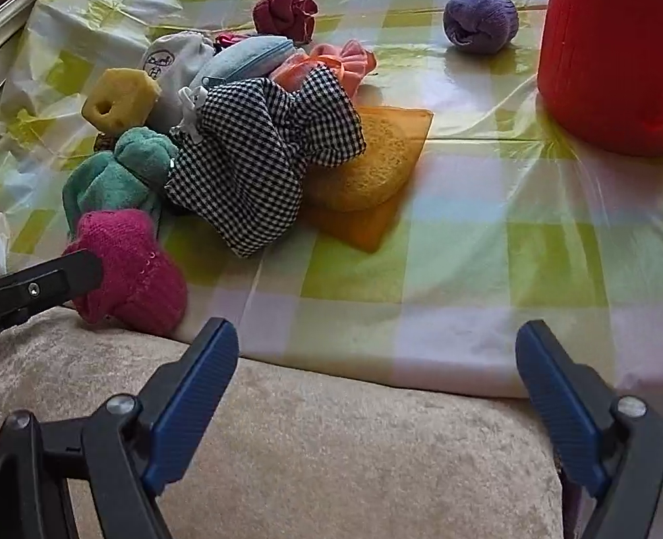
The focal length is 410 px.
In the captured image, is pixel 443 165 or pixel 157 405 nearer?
pixel 157 405

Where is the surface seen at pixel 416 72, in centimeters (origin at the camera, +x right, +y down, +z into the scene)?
(7.3, -17.3, 32.2)

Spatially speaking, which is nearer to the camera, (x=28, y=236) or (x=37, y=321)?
(x=37, y=321)

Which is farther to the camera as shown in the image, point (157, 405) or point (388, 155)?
point (388, 155)

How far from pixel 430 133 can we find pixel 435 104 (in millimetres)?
37

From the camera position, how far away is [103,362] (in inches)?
6.83

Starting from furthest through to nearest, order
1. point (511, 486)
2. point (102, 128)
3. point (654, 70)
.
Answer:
1. point (102, 128)
2. point (654, 70)
3. point (511, 486)

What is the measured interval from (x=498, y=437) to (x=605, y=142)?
0.688ft

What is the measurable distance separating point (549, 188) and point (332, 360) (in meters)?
0.167

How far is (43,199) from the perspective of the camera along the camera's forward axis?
354 mm

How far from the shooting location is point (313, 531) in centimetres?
11.5

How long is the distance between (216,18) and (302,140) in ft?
1.337

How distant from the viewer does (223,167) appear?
22.7 centimetres

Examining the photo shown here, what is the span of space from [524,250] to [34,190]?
1.571 ft

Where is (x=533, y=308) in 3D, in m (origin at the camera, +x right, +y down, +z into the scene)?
(0.102, 0.022, 0.188)

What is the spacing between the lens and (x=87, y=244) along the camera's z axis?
0.184 metres

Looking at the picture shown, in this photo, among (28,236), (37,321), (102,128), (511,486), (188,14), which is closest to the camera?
(511,486)

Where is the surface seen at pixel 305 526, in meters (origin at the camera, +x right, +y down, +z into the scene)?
(-0.011, 0.087, 0.117)

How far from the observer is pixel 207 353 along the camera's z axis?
0.100m

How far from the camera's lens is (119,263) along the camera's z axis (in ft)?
0.638

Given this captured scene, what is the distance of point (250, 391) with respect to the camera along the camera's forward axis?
163 mm

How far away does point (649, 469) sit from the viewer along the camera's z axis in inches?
1.98

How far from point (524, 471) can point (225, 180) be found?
0.216m
